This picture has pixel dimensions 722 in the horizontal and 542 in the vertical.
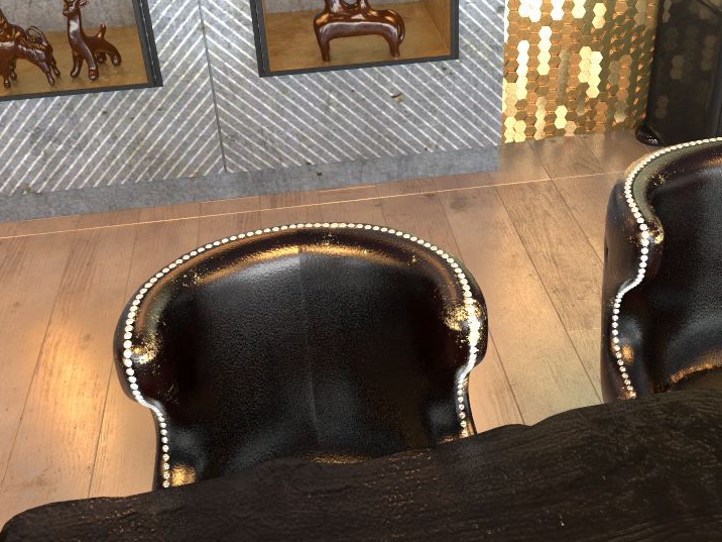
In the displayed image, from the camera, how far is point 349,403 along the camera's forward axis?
1.40 meters

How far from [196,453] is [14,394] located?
5.24 ft

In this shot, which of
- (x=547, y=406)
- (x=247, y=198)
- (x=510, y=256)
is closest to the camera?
(x=547, y=406)

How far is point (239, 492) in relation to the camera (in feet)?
3.78

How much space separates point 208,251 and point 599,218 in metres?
2.33

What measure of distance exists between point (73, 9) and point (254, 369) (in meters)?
2.23

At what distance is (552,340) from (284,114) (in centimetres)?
136

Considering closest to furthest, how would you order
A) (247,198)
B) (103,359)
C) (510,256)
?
(103,359)
(510,256)
(247,198)

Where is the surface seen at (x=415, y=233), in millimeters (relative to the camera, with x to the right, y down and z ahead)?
(205, -139, 3323)

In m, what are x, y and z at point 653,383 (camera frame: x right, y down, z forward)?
(0.49, 0.19, 1.48)

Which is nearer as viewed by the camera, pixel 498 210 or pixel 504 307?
pixel 504 307

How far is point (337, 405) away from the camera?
140cm

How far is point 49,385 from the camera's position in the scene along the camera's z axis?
2.75 metres

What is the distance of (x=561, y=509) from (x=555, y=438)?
0.38 ft

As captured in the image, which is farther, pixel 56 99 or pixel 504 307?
pixel 56 99

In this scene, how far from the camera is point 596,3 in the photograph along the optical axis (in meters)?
3.57

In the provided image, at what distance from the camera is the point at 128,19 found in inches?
147

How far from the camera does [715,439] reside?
3.84 ft

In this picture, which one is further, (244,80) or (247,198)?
(247,198)

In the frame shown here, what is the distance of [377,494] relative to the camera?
1135 mm

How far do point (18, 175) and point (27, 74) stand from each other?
1.25ft

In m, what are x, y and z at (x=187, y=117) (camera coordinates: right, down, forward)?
(-0.65, -0.58, 3.37)

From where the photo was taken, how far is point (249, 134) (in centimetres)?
344
